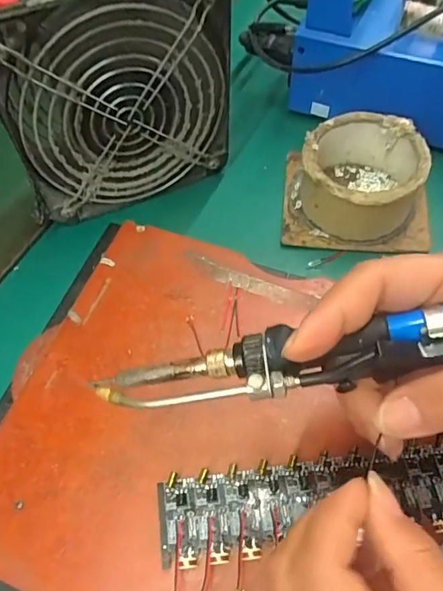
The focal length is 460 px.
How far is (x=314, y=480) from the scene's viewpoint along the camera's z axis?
0.227 meters

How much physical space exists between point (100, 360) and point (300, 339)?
0.152m

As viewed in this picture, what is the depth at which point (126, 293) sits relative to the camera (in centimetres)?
30.0

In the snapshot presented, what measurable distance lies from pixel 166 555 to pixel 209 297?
15.3 centimetres

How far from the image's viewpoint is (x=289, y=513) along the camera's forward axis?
0.716ft

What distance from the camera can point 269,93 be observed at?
0.449 meters

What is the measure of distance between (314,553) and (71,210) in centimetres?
31.2

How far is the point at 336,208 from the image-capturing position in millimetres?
337

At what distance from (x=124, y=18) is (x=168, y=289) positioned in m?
0.150

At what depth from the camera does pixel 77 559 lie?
21.2 cm

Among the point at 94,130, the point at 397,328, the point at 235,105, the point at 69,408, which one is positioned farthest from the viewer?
the point at 235,105

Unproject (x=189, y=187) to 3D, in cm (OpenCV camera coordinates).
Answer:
(-2.8, -8.9, 40.9)

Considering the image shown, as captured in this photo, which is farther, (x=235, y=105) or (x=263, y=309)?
(x=235, y=105)

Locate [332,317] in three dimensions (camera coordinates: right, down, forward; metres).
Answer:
(0.040, 0.009, 0.165)

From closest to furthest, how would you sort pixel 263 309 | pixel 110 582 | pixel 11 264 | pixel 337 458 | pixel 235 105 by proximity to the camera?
pixel 110 582 < pixel 337 458 < pixel 263 309 < pixel 11 264 < pixel 235 105

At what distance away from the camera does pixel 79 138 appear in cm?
32.3

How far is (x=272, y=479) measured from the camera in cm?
22.7

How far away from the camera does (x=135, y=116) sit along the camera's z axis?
329 mm

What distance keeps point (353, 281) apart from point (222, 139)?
0.245m

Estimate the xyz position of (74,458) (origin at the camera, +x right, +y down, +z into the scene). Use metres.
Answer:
(-0.081, 0.090, 0.242)

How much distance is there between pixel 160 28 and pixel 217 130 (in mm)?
92

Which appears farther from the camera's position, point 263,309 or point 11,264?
point 11,264

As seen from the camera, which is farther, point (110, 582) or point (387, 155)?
point (387, 155)
